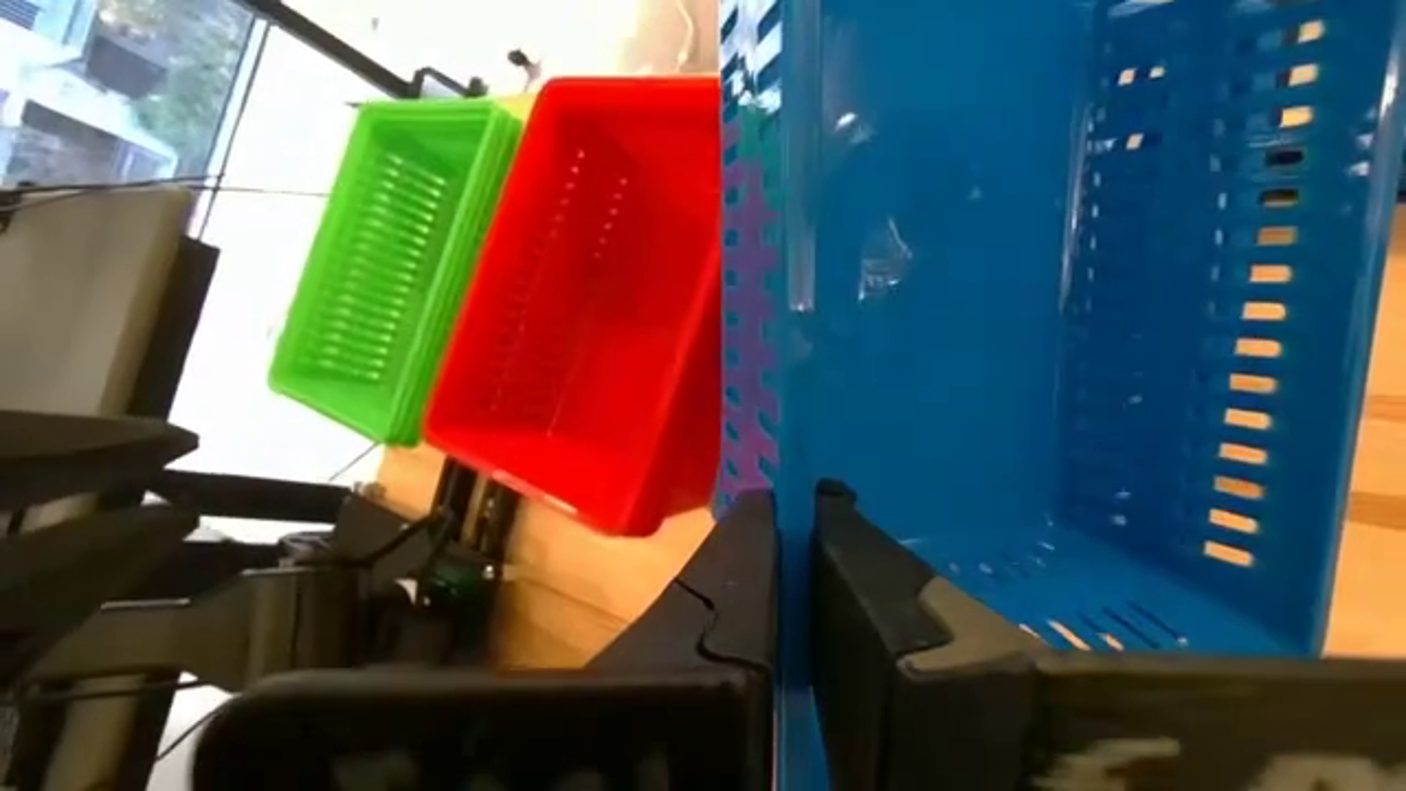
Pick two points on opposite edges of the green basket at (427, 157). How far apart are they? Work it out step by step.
True span ≈ 15.8 cm
Edge pixels: (338, 421), (445, 102)
Span in pixels = √((445 − 338)² + (421 − 102)²) = 336 px
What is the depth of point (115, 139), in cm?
278.4
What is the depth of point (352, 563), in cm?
50.3
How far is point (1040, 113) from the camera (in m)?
0.190
